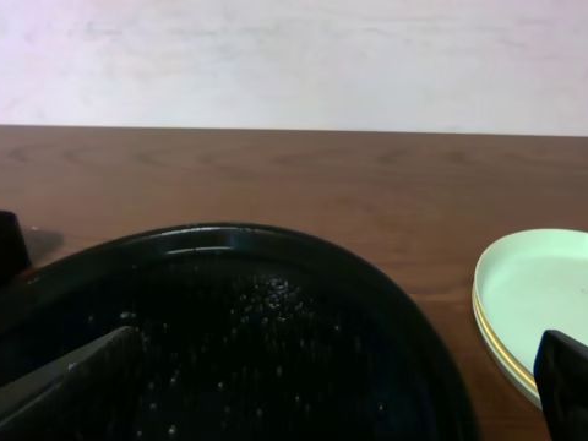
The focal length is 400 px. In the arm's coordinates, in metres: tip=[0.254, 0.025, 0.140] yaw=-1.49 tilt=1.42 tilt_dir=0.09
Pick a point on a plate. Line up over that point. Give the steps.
Plate: pixel (573, 282)
Where the gripper would land: below the picture
Gap right in the picture ≈ 0.182 m
Gap up in the picture ≈ 0.179 m
Picture right, in the arm's axes = (cos(yaw), sin(yaw)) = (cos(-1.49), sin(-1.49)) = (0.081, -0.997)
Picture up, in the arm's axes = (-sin(yaw), cos(yaw)) = (0.997, 0.081)
Move = gap right × picture right + gap up × picture up = 0.182 × (0.081, -0.997) + 0.179 × (0.997, 0.081) = (0.193, -0.167) m
Goal = tip + move = (0.254, 0.025) + (0.193, -0.167) = (0.447, -0.142) m
Length of the move = √(0.193² + (-0.167)²) = 0.255 m
Lined up before moving (within 0.02 m)? 0.255 ≥ 0.02, so no
